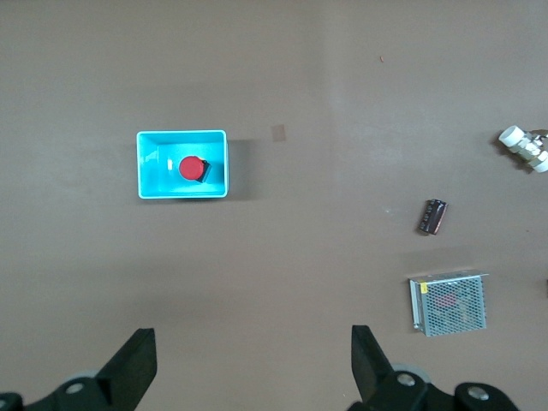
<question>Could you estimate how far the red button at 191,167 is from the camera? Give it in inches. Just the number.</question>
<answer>20.6</answer>
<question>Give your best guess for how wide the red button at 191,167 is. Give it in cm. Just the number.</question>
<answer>3.9</answer>
